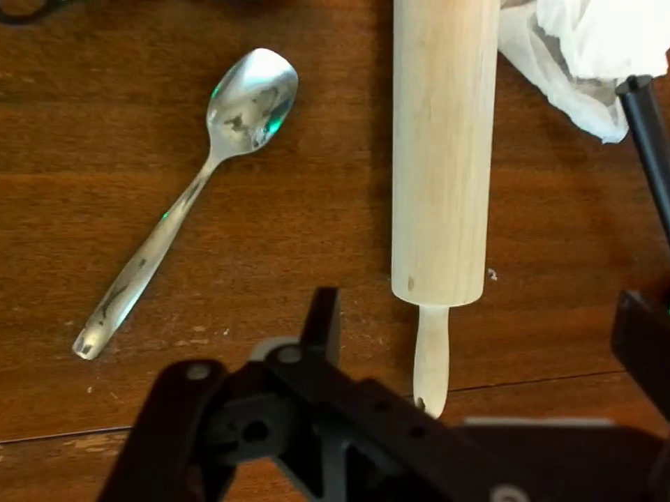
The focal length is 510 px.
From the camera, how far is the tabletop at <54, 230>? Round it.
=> 30 centimetres
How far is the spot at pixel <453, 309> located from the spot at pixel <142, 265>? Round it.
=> 20 centimetres
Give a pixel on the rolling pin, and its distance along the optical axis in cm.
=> <442, 195>, 27 centimetres
